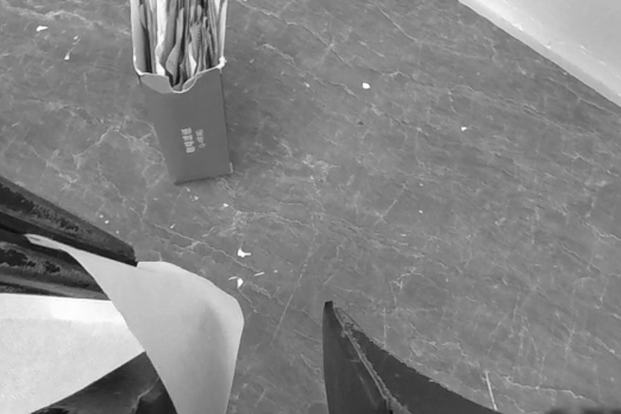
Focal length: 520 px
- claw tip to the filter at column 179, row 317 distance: 3.4 cm
